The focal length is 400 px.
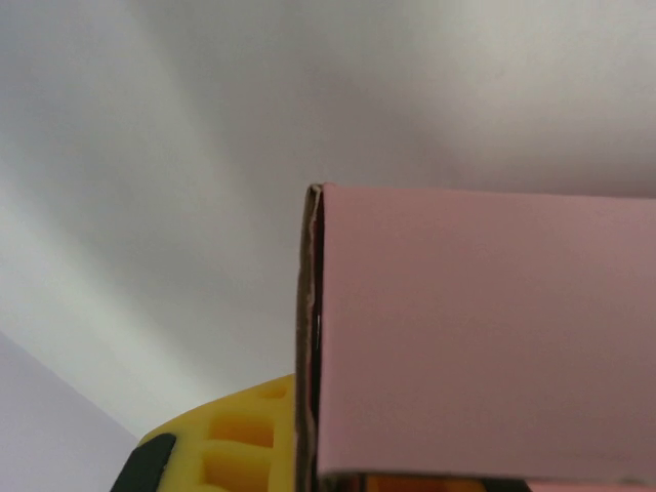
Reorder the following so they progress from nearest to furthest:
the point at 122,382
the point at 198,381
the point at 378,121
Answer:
the point at 378,121, the point at 198,381, the point at 122,382

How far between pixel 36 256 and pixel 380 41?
25.3 centimetres

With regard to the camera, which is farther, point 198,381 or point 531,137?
point 198,381

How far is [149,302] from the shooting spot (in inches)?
9.10

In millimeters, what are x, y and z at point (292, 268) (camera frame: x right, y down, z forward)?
(-13, 9, 161)

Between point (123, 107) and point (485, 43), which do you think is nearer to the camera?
point (485, 43)

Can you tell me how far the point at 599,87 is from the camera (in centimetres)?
8.2

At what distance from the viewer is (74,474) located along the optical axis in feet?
1.559

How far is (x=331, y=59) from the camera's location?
9.9 cm

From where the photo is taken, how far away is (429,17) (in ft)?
0.280

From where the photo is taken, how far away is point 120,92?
13.2cm

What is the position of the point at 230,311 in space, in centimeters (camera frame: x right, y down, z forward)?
(-4.8, 3.3, 20.3)

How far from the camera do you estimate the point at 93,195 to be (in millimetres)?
178

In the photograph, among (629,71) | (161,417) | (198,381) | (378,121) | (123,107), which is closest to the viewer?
(629,71)

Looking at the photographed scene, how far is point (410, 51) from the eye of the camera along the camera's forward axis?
3.59 inches

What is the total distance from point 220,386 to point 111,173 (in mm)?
175

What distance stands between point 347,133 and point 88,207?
5.49 inches

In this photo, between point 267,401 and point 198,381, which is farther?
point 198,381

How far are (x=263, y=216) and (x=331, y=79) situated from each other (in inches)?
2.33

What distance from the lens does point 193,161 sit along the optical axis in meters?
0.141

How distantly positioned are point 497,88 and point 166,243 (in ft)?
0.487

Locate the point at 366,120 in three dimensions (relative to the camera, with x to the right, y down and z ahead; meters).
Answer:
(0.011, -0.033, 0.107)

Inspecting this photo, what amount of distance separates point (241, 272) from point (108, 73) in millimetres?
89
